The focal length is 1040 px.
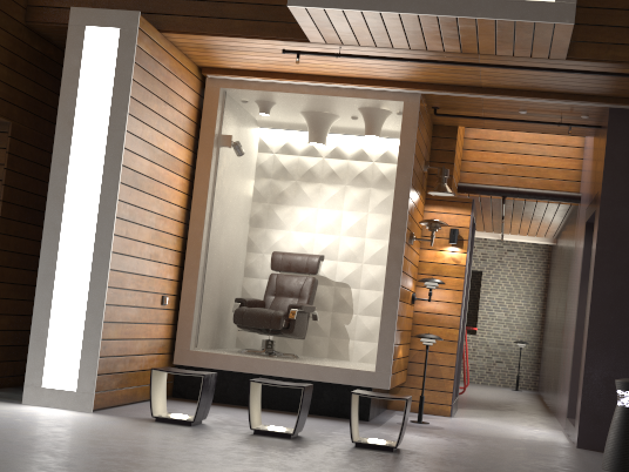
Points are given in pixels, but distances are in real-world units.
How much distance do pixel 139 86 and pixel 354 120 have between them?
2.97 metres

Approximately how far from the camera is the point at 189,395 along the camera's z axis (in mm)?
9724

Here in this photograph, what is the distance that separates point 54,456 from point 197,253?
4137 mm

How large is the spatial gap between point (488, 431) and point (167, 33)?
464cm

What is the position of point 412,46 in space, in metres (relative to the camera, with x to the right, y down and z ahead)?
(0.76, -1.47, 8.10)

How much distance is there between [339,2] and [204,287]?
3.49m

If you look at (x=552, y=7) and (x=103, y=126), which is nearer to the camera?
(x=552, y=7)

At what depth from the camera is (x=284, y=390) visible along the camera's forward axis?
957cm

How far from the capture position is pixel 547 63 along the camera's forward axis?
8150 mm

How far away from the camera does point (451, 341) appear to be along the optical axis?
10896 mm

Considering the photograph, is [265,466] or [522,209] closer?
[265,466]

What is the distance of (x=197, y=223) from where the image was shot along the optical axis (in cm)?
967

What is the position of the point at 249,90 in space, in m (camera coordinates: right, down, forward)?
(-0.60, -1.35, 9.76)

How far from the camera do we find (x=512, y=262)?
18548mm

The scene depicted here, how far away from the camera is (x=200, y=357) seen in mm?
9542

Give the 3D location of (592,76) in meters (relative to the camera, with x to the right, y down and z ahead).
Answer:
(2.24, -1.28, 8.38)

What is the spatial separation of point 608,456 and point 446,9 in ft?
11.3

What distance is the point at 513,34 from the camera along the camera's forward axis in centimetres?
747

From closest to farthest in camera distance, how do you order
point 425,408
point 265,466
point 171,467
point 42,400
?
point 171,467 → point 265,466 → point 42,400 → point 425,408

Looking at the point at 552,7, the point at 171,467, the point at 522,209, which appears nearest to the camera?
the point at 171,467

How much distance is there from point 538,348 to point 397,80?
1018 centimetres

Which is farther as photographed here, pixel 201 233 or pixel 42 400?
pixel 201 233

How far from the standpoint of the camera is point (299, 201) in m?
11.2
